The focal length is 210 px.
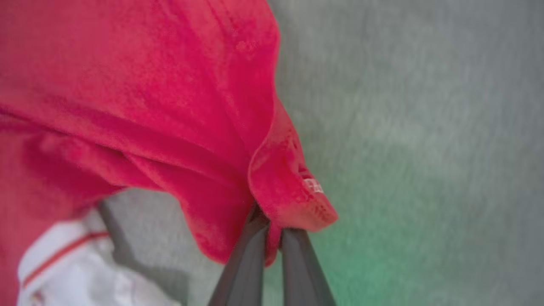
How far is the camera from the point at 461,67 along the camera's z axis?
9.0 centimetres

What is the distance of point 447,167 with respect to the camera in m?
0.094

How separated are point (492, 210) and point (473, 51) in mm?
75

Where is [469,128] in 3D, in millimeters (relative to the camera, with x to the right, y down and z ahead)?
(90, -10, 92)

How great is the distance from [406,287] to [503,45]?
122 millimetres

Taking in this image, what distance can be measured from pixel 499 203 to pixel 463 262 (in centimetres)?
3.3

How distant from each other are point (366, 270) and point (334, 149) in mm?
60

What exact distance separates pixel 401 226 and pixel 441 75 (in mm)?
69

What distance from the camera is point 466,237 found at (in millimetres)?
97

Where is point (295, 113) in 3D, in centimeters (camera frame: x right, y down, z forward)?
(1.1, -1.6, 8.9)

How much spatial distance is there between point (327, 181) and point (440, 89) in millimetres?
64

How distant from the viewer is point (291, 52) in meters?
0.087

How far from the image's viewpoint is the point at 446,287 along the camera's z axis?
3.92 inches

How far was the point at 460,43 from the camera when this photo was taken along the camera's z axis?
0.089m

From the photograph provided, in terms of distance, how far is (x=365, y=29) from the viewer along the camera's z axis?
0.286 feet

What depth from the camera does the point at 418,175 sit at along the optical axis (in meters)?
0.093

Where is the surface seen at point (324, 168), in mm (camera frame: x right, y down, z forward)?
(24, 7, 92)

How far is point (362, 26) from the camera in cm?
8.7
